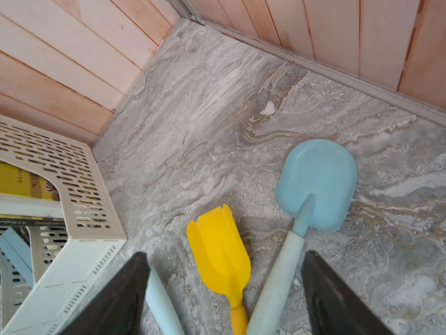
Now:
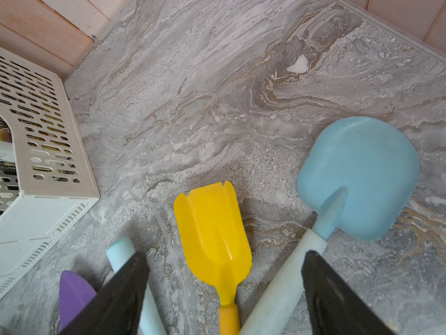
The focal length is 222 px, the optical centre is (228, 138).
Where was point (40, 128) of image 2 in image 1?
[78, 188]
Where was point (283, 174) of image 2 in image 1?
[267, 193]
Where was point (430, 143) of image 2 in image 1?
[366, 150]
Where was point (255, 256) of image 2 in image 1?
[254, 263]
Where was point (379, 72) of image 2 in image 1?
[324, 106]
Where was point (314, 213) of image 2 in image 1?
[293, 218]
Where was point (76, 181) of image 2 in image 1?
[107, 227]
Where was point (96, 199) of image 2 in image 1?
[124, 240]
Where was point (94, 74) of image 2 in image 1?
[116, 139]
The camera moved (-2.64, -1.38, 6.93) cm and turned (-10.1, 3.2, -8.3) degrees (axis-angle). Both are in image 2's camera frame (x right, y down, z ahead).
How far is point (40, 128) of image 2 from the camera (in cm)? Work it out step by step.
Same point in image 1: (78, 188)
Lens distortion: small
With the camera's turn undone = (78, 188) rotated by (10.1, -3.2, 8.3) degrees = (59, 126)
Disparity in x = 59 - 40 = 19 px
Pixels from centre = 59 - 228 = -169 px
Depth = (focal length · move right - pixels from centre · move ahead) / disparity = (222 · (-2.64) - (-169) · 6.93) / 19 = (-586.08 - (-1171.17)) / 19 = 585.09 / 19 = 30.8 cm
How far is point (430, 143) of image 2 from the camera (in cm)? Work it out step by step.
Same point in image 1: (366, 150)
Lens distortion: small
With the camera's turn undone = (366, 150) rotated by (10.1, -3.2, 8.3) degrees = (349, 129)
Disparity in x = 349 - 430 = -81 px
Pixels from centre = 349 - 228 = 121 px
Depth = (focal length · move right - pixels from centre · move ahead) / disparity = (222 · (-2.64) - 121 · 6.93) / (-81) = (-586.08 - 838.53) / (-81) = -1424.61 / (-81) = 17.6 cm
